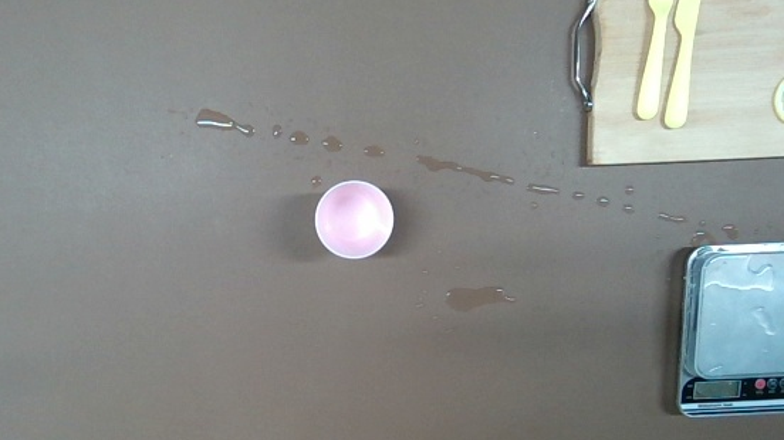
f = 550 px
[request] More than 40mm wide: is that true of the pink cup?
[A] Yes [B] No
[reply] A
